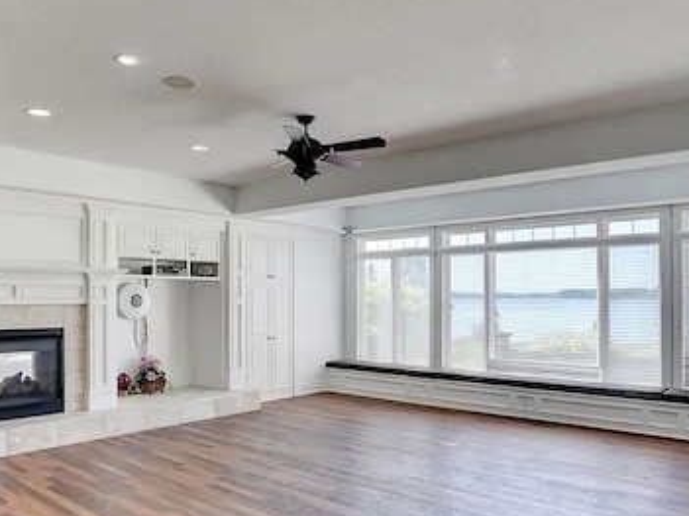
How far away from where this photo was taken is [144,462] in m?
5.17

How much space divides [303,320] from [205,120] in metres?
4.57

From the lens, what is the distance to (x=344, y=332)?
960 centimetres

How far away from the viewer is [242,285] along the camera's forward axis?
7.91 m

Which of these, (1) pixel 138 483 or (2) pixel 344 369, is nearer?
(1) pixel 138 483

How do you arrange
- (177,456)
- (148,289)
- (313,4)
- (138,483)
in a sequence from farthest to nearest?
(148,289) → (177,456) → (138,483) → (313,4)

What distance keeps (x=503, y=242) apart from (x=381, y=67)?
186 inches

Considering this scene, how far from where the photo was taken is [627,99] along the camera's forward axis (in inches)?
178

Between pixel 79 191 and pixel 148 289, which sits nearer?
pixel 79 191

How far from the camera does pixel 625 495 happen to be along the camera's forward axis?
455cm

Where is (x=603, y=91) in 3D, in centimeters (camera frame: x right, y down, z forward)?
(171, -110, 434)

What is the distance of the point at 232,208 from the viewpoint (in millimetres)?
7663

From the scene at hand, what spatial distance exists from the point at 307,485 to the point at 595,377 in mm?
4142

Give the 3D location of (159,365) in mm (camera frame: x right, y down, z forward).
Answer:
(-2323, 1360, 7496)

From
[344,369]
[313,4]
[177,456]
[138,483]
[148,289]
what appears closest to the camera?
[313,4]

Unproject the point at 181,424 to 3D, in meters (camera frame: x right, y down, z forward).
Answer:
(-1.84, 1.88, 6.70)

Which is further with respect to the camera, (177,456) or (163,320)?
(163,320)

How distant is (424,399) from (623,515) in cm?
417

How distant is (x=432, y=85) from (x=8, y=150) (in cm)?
386

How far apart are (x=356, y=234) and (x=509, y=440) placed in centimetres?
421

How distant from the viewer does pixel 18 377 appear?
19.1 feet

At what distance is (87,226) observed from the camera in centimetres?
625

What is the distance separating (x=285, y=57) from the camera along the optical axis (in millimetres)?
3633
